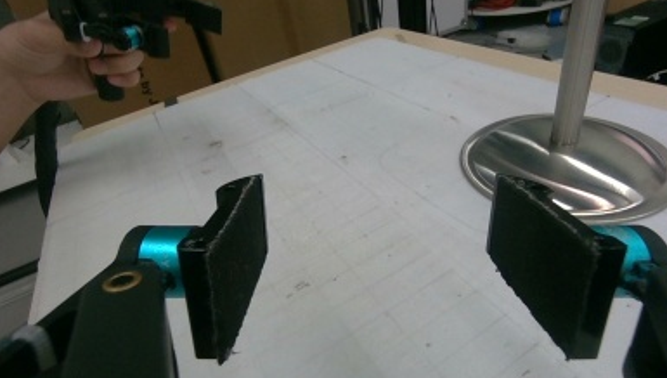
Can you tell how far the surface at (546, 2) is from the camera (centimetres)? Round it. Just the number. 252
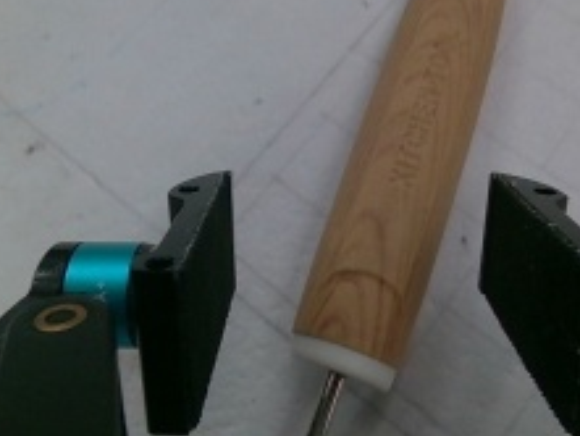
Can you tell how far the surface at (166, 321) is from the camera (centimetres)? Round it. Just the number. 7
